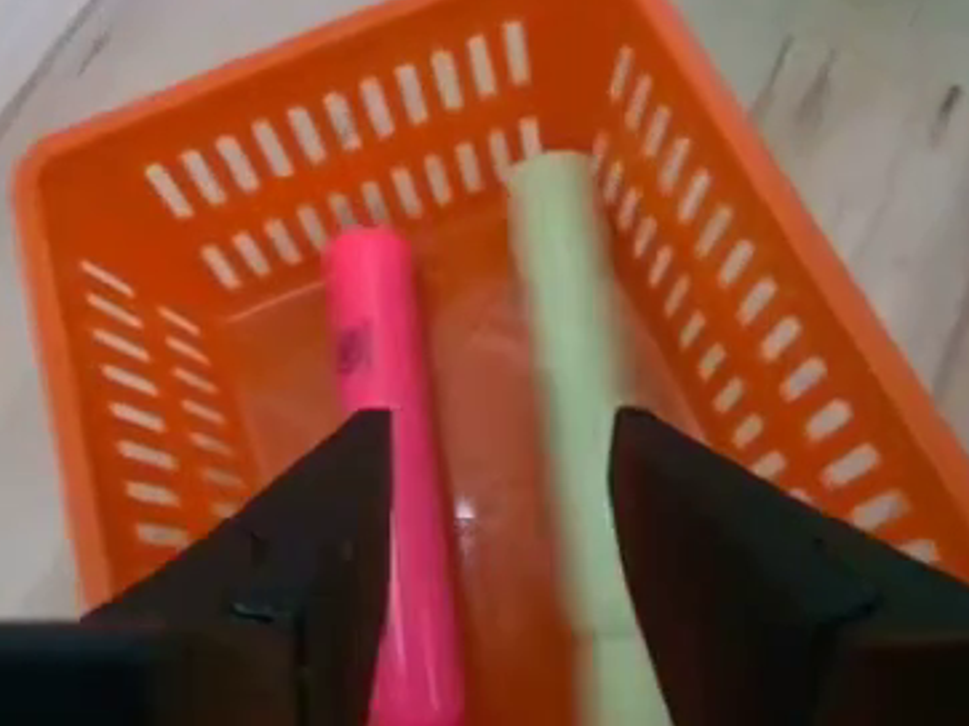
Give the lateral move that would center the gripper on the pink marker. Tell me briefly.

Lining my fingers up with the pink marker takes a sideways move of 2.1cm left.

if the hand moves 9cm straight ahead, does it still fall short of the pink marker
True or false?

false

